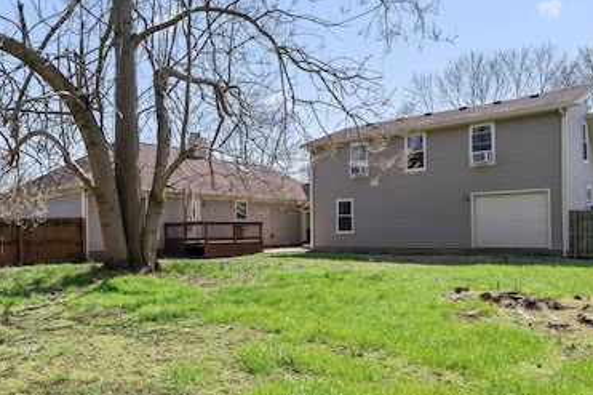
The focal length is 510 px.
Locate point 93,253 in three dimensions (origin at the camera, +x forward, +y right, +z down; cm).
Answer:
(1644, -671, 186)

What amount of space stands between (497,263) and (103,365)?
462 inches

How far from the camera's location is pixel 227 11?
8.63 meters

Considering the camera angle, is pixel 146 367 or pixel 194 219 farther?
pixel 194 219

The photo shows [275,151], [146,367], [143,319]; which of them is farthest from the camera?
[275,151]

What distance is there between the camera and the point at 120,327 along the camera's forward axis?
17.3 ft

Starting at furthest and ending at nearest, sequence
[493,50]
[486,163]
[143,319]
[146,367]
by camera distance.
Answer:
[493,50] → [486,163] → [143,319] → [146,367]

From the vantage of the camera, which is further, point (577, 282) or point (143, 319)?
point (577, 282)

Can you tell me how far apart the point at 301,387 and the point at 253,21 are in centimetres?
679

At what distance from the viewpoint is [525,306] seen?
228 inches

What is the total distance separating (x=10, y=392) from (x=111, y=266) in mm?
6603

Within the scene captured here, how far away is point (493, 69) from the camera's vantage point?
3268 cm

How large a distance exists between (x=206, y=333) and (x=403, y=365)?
2.03 meters

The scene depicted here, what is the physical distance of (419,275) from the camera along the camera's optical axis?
9.62 m

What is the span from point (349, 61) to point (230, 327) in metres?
5.04

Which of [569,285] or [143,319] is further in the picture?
[569,285]

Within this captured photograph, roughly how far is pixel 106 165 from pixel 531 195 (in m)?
13.3

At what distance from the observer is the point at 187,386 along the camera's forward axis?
333 centimetres

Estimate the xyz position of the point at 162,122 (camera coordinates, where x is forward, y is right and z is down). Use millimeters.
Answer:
(9885, -2612, -1437)

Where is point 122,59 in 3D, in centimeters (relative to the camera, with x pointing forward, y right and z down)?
(941, -320, -250)

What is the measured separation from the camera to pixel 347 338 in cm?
459

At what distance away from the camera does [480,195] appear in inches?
689

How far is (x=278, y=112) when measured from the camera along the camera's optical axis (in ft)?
30.3
